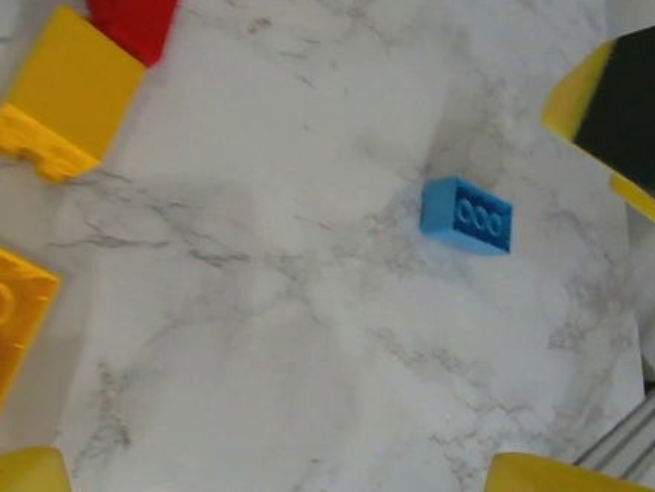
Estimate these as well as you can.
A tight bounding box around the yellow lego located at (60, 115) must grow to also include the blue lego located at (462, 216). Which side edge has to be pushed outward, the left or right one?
right

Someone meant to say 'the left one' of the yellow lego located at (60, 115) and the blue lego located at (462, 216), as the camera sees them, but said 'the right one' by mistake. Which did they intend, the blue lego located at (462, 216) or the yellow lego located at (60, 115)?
the yellow lego

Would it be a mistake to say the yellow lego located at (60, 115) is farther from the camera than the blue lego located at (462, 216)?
yes

